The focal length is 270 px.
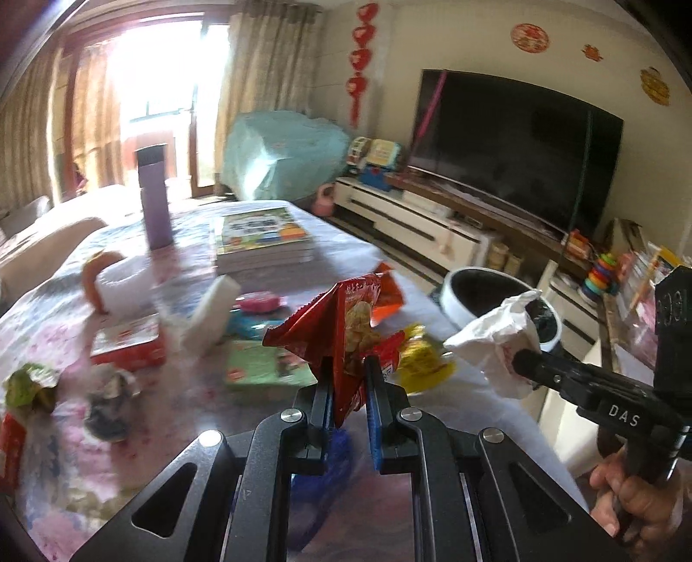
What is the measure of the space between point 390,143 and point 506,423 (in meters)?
1.683

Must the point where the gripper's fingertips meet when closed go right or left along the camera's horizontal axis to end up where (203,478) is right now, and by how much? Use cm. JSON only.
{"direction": "left", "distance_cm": 3.5}

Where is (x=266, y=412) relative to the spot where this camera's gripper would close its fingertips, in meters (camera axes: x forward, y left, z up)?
(0.068, 0.068, -0.062)

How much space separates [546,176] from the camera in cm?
89.0

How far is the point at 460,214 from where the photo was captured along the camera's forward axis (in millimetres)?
1260

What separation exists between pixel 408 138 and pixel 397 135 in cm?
9.9

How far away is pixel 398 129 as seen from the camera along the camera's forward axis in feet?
5.117

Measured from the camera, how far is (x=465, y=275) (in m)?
0.408

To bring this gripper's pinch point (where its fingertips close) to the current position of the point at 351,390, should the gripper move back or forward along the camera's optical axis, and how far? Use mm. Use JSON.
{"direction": "back", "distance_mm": 22}

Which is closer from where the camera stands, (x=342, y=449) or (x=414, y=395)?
(x=342, y=449)

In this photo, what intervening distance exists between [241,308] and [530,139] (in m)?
1.340

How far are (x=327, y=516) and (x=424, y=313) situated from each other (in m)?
0.247

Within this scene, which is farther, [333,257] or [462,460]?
[333,257]

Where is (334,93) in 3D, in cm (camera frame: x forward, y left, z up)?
(181.0, 12.4, 170.4)

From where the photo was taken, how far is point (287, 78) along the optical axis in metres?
1.844

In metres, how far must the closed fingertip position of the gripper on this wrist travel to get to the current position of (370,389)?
0.039

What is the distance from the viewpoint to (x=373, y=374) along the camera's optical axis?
10.0 cm

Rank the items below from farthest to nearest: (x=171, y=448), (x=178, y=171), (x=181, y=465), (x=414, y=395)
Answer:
1. (x=178, y=171)
2. (x=414, y=395)
3. (x=171, y=448)
4. (x=181, y=465)

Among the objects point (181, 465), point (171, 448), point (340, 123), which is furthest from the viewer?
point (340, 123)

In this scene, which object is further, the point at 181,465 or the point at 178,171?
the point at 178,171

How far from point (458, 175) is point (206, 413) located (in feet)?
4.832

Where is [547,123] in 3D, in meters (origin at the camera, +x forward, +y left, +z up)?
(0.764, -0.887, 0.764)

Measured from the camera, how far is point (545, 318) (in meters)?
0.310

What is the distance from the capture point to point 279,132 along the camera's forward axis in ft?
5.394

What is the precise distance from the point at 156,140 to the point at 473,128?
3287 mm

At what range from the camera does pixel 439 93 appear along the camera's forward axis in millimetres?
1116

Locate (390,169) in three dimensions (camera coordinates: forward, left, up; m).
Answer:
(1.510, -0.252, 0.764)
